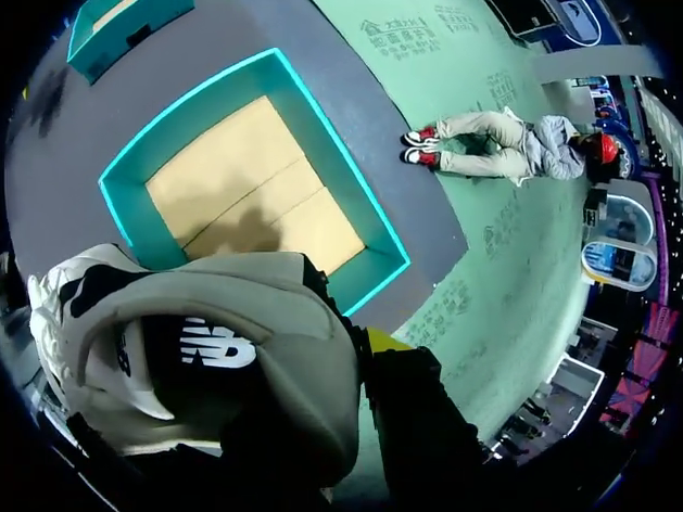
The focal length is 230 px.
The estimated depth of the spot at (513,283) from the camera is 6.7 ft.
Taking depth into account, the spot at (348,88) and the spot at (464,264) are 5.0 ft apart.
Looking at the spot at (464,264) and the spot at (235,319), what sits nearer the lens is the spot at (235,319).
Measured from the camera, the spot at (264,116) is 1.1 ft away.
From the viewpoint of this photo, the spot at (348,88) is 3.5 ft away.
The spot at (447,140) lies at roughly 4.5 ft from the camera.
